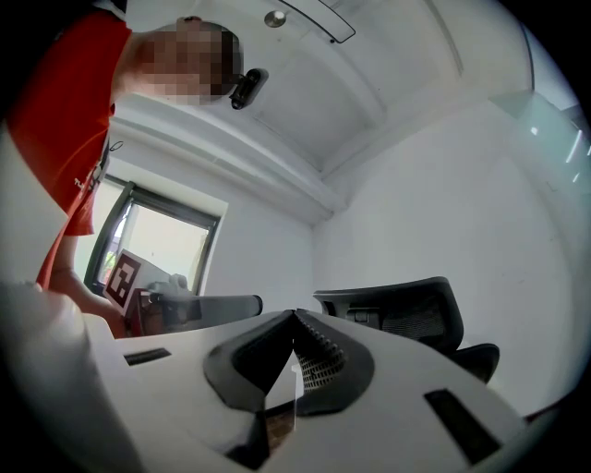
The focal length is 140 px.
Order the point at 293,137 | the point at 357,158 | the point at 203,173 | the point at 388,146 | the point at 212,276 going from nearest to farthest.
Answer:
the point at 212,276, the point at 203,173, the point at 388,146, the point at 357,158, the point at 293,137

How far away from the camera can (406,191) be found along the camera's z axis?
1.007 meters

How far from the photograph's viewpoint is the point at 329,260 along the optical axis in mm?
1434

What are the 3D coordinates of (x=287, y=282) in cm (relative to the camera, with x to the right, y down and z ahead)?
(-7.4, 41.6, 123.3)

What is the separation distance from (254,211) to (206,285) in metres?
0.753

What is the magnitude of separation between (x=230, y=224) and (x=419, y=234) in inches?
57.78

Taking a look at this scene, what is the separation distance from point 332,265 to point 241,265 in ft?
2.870

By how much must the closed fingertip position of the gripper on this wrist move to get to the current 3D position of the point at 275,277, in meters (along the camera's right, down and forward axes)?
(-0.166, 0.301, 1.062)

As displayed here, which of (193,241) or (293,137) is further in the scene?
(293,137)

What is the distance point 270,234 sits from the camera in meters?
1.293

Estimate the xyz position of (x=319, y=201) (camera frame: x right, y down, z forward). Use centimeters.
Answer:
(24.4, -36.5, 142.5)

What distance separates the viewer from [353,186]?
1.541m

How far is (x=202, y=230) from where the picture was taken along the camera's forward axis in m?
1.221

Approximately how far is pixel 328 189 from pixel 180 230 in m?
1.456

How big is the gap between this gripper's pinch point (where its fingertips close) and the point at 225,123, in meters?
1.091

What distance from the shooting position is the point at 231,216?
106.9 centimetres

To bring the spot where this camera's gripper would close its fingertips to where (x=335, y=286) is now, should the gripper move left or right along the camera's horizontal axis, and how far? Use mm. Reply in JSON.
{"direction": "right", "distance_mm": 388}

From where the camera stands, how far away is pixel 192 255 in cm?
111.4

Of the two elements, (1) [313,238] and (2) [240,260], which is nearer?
(2) [240,260]

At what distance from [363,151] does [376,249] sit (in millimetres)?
1359

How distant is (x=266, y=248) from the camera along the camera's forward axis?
1.210 m

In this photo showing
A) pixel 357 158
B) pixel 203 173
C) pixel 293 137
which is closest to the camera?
pixel 203 173

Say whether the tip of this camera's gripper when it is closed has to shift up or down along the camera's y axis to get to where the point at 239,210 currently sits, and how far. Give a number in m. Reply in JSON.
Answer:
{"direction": "up", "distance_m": 0.282}

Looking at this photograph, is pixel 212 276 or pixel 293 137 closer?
pixel 212 276

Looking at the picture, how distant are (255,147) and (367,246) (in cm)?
121.7

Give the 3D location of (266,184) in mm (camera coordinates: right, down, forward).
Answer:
(-261, -467, 1183)

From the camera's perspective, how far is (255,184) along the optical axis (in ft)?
3.935
